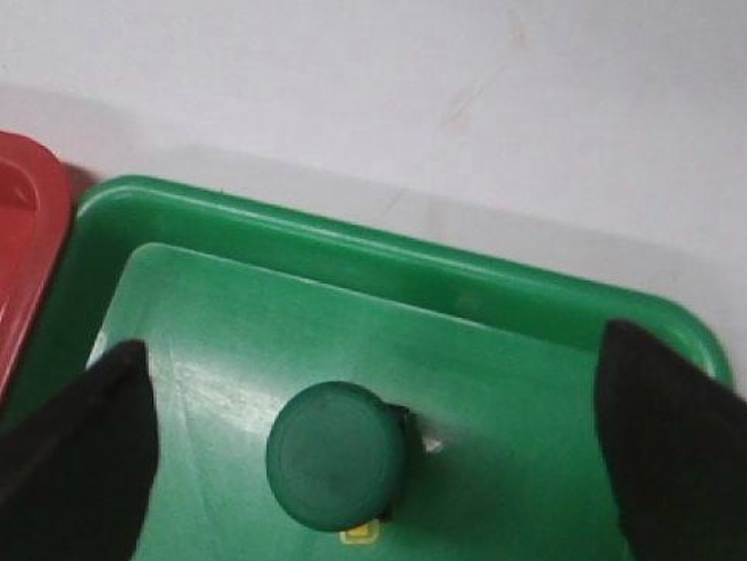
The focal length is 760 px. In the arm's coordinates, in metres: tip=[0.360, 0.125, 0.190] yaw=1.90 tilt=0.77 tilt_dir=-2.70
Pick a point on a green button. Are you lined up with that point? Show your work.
Green button: pixel (335, 450)
Going straight down, the gripper lands at: (437, 461)
Error right in the picture ≈ -0.025 m
Error up in the picture ≈ -0.001 m
Picture right, in the arm's axes = (cos(yaw), sin(yaw)) = (cos(1.90), sin(1.90)) = (-0.323, 0.946)
Picture up, in the arm's axes = (-sin(yaw), cos(yaw)) = (-0.946, -0.323)
Move = error right × picture right + error up × picture up = -0.025 × (-0.323, 0.946) + (-0.001) × (-0.946, -0.323) = (0.009, -0.023) m
New position = tip + move = (0.360, 0.125) + (0.009, -0.023) = (0.369, 0.102) m
Length of the move = √(0.009² + (-0.023)²) = 0.025 m
Lined up (within 0.02 m)? 0.025 ≥ 0.02, so no
